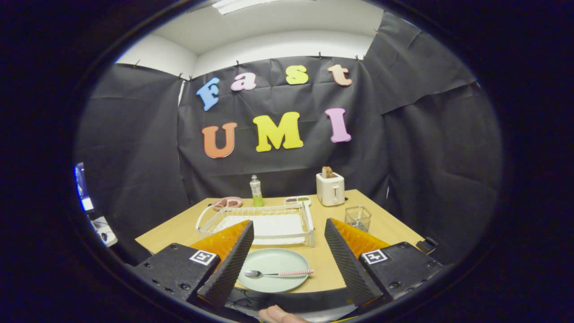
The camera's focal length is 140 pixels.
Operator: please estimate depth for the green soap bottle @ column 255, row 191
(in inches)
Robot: Around 32 inches.
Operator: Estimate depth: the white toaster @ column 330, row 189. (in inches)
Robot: That's 28 inches.
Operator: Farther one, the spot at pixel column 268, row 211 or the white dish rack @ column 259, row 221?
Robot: I think the spot at pixel column 268, row 211.
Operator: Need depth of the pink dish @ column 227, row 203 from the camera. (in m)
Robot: 0.87 meters.
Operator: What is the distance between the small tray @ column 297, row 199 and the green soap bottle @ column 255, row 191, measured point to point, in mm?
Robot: Straight line: 255 millimeters.
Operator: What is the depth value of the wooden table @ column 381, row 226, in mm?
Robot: Roughly 417 millimeters.
